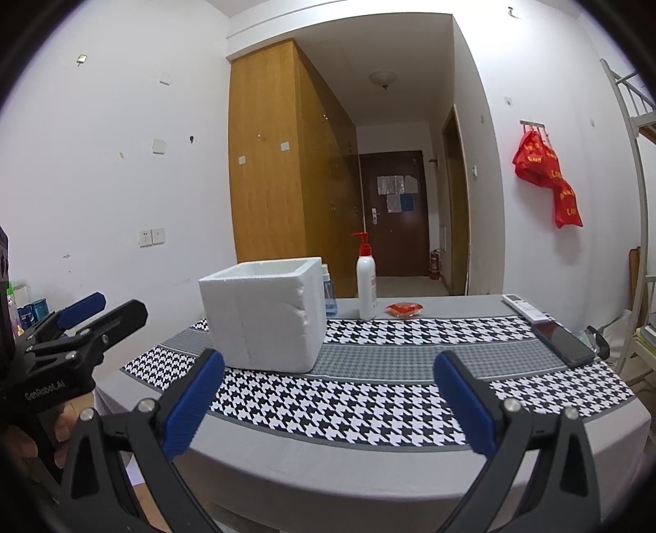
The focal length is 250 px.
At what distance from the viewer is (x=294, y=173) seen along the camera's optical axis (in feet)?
5.170

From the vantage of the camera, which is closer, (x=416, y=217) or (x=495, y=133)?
(x=495, y=133)

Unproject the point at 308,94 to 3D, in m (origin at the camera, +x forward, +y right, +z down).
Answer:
(1.659, -0.166, -1.520)

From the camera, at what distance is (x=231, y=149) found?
1.654 meters

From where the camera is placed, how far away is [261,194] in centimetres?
167.7

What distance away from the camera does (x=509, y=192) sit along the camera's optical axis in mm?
1116

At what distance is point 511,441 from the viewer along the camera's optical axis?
45mm

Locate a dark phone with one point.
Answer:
(564, 342)

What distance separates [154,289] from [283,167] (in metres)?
1.134

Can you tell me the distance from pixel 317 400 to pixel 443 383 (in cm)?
26.3

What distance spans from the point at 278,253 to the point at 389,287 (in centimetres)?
212.4

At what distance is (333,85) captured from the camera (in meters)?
2.245

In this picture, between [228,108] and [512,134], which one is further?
[228,108]

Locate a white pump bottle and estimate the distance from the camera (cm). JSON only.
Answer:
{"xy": [366, 287], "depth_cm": 55.6}

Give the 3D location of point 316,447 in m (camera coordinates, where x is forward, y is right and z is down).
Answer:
(0.231, -0.014, 0.186)

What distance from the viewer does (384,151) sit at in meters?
3.645

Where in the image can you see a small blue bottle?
[329, 293]

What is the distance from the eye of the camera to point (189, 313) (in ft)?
4.496

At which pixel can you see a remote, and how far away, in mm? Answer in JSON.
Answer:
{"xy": [524, 308], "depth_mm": 461}

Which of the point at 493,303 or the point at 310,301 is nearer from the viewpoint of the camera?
the point at 310,301

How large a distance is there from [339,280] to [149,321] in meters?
1.791
